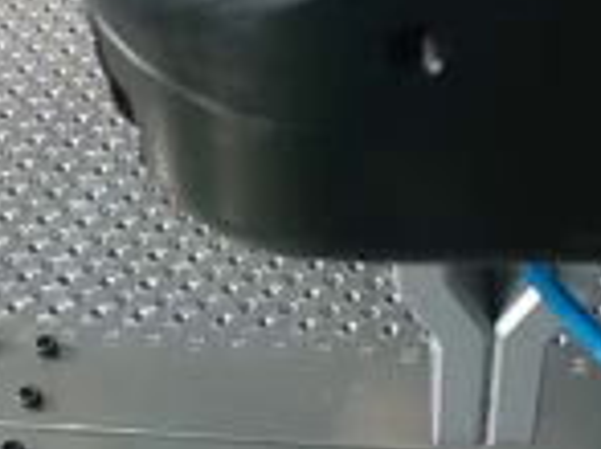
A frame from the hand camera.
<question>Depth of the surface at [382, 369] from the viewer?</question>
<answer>around 56.6 cm</answer>
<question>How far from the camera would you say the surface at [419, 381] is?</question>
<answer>around 56.0 cm</answer>
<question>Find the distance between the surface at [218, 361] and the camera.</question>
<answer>around 57.3 cm</answer>
